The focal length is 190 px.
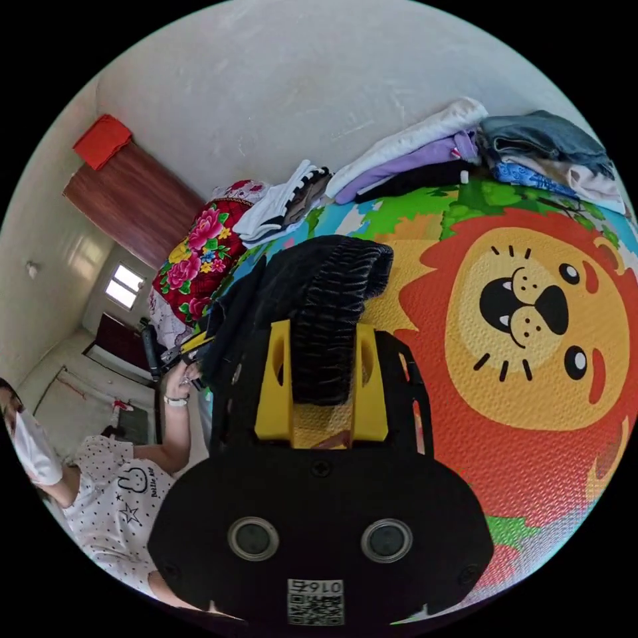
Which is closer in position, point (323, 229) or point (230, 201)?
point (323, 229)

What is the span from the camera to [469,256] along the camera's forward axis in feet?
0.625

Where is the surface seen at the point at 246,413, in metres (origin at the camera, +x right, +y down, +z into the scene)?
(-0.029, 0.035, 0.064)

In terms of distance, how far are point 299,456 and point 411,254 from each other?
11.35 inches

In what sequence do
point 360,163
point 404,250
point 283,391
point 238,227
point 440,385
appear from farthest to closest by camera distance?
point 238,227, point 360,163, point 404,250, point 440,385, point 283,391

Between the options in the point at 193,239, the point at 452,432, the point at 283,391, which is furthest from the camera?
the point at 193,239

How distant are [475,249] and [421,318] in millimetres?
131

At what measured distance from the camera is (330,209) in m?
0.517

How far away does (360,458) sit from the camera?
4.7 centimetres

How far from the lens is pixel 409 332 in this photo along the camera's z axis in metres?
0.201

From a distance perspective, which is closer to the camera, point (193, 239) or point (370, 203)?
point (370, 203)

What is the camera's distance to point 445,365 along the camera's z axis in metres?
0.159

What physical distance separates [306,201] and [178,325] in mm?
775

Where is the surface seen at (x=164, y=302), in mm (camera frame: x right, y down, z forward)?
(-841, -113, 790)

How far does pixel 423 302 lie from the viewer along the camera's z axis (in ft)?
0.678

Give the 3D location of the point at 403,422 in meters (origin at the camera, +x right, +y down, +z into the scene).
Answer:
(0.031, 0.037, 0.061)

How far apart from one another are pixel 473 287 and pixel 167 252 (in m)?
1.815

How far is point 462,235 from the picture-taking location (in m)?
0.208

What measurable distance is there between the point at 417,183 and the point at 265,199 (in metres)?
0.685

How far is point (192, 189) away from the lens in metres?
1.145

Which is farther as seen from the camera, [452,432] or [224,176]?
[224,176]

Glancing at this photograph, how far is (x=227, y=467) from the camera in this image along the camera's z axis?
0.138ft

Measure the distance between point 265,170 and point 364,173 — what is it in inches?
30.73
